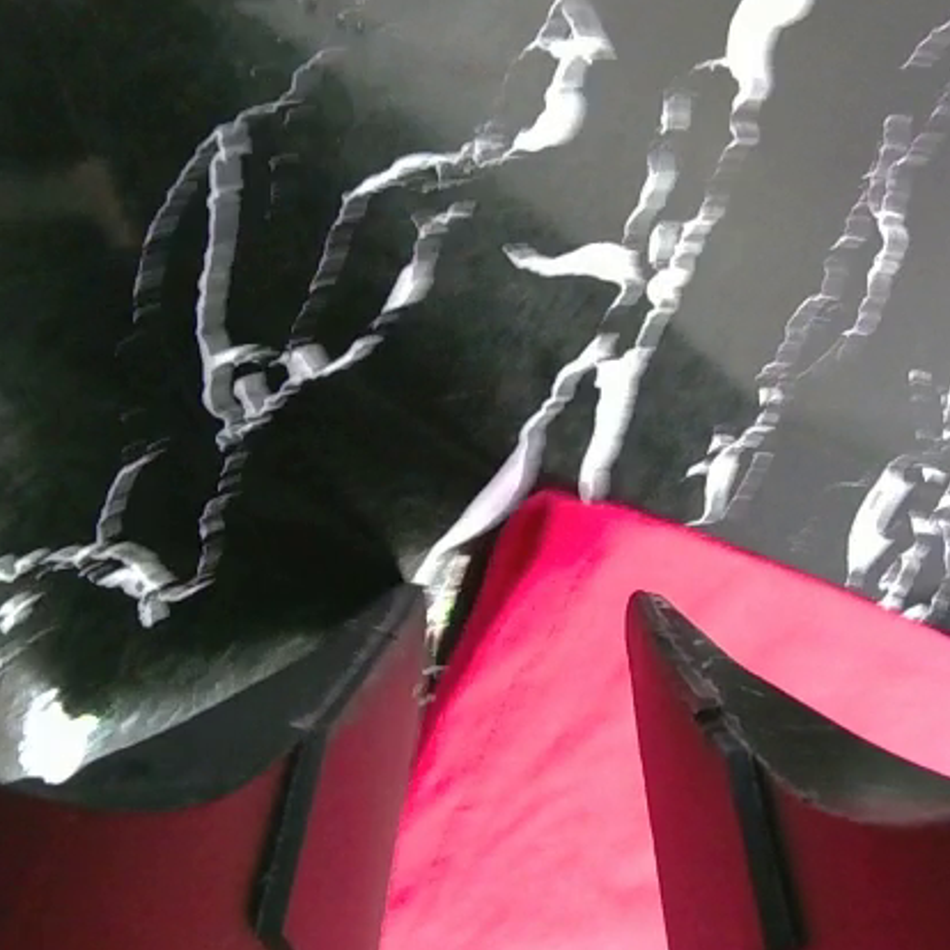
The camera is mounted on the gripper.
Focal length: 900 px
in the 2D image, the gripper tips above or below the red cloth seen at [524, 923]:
Above.
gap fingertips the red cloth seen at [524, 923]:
94 millimetres.
